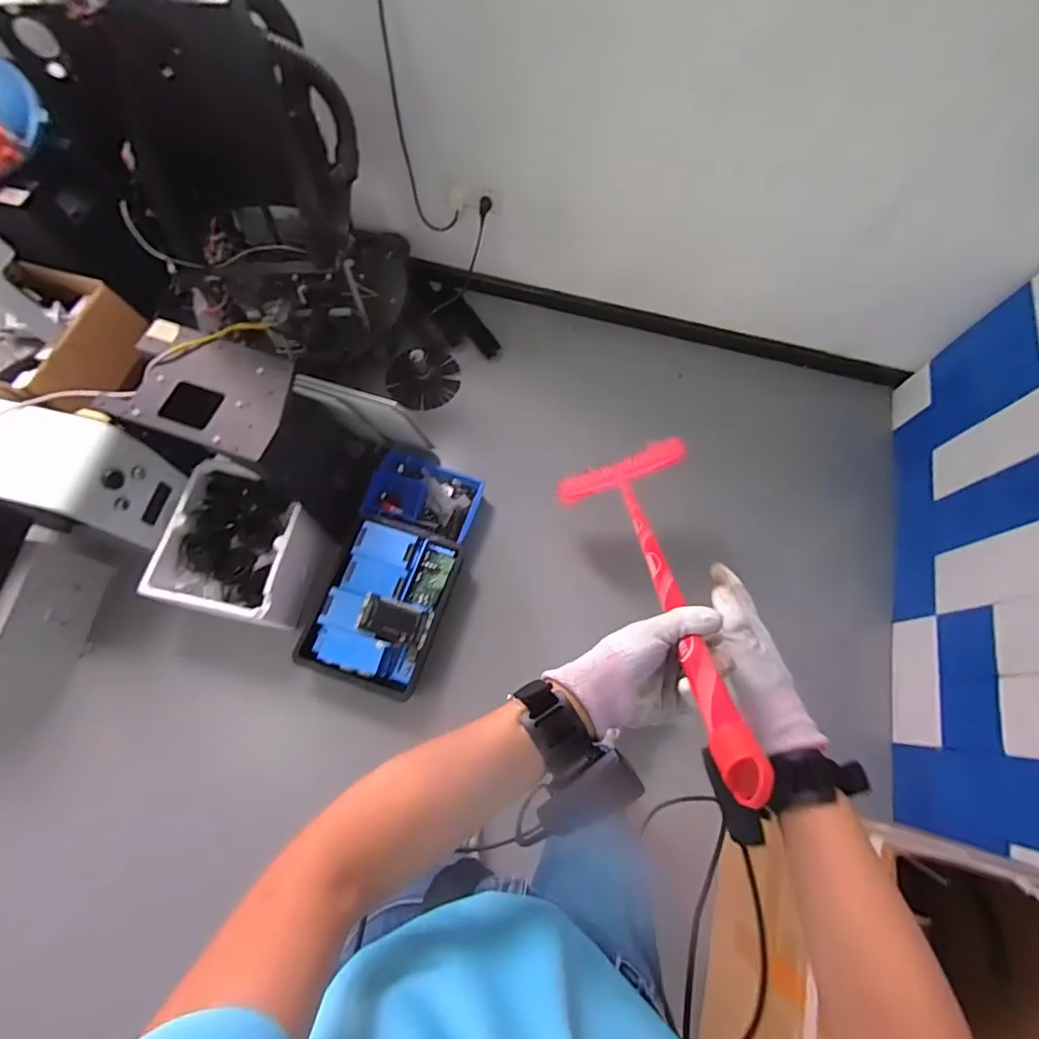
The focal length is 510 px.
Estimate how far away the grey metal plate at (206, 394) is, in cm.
100.1
